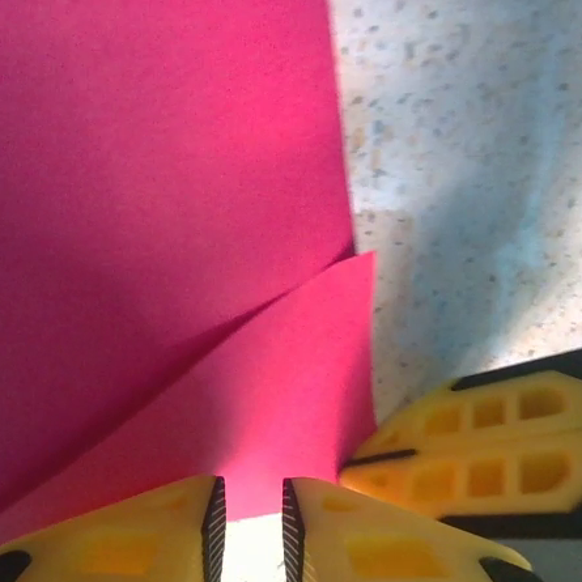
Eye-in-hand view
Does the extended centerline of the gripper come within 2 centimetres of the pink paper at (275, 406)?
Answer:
yes
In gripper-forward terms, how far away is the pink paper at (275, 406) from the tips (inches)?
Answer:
0.8 inches
